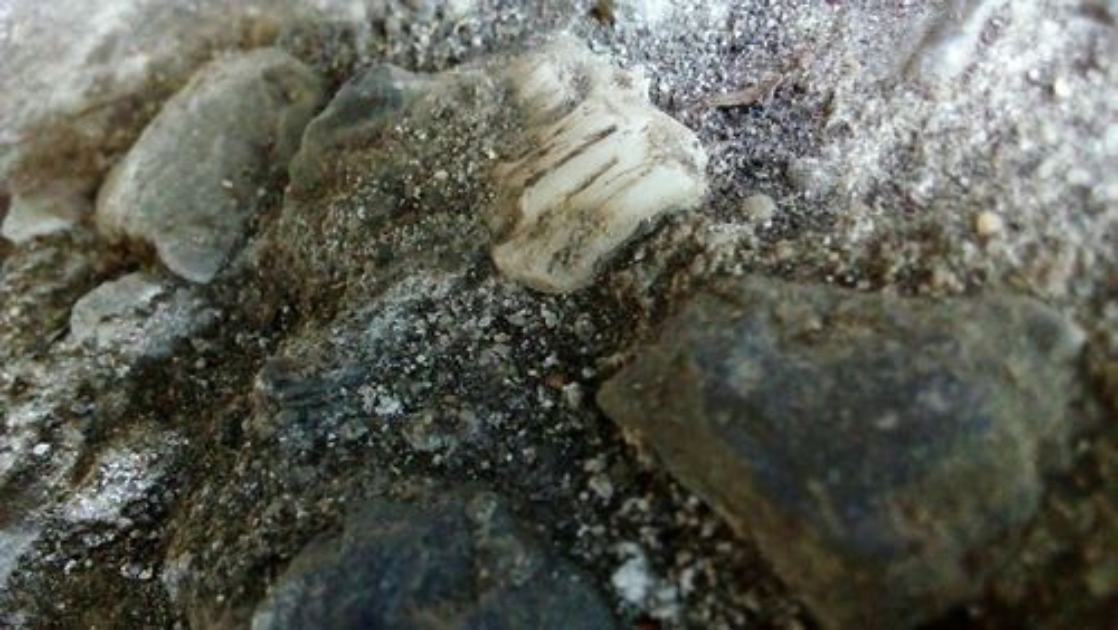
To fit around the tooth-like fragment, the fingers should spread 1.8 cm.
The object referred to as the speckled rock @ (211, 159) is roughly 2.7 cm long.
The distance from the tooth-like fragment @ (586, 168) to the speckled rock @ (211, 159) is 4.8 cm.
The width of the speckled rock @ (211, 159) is 1.4 cm.
